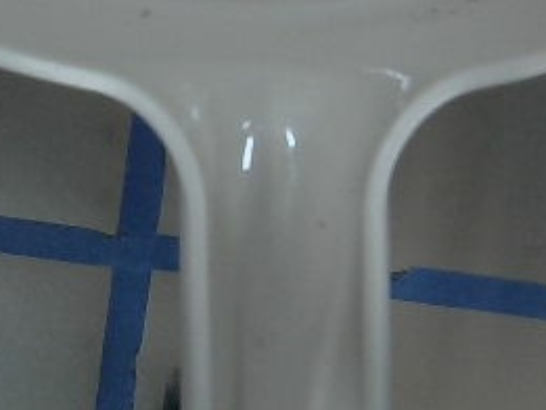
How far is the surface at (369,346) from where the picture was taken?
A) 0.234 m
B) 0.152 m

B) 0.152 m

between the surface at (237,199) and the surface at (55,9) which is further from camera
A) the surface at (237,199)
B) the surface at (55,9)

B) the surface at (55,9)

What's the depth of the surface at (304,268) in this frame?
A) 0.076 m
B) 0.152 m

B) 0.152 m

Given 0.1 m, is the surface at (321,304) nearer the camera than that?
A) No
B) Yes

A) No

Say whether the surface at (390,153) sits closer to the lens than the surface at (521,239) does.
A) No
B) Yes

B) Yes

